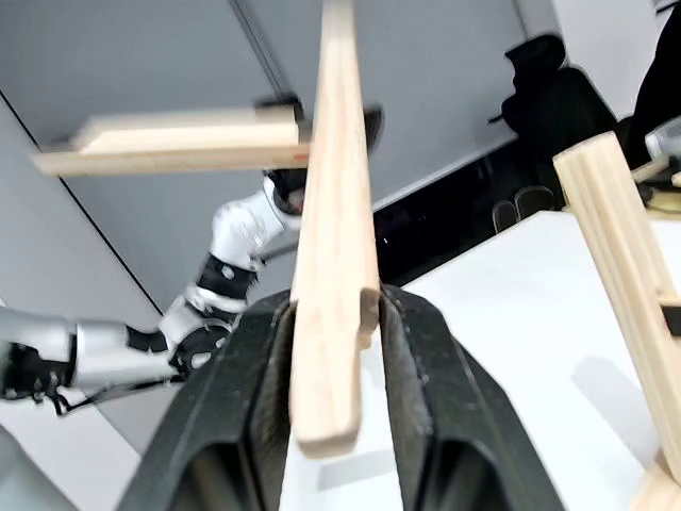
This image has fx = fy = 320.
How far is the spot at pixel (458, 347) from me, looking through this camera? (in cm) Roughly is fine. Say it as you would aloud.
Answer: six centimetres
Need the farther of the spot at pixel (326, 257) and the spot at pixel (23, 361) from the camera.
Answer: the spot at pixel (23, 361)
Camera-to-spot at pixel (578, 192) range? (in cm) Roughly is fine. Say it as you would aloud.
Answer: eighteen centimetres
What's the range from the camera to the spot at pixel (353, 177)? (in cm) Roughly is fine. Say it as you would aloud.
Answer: twelve centimetres
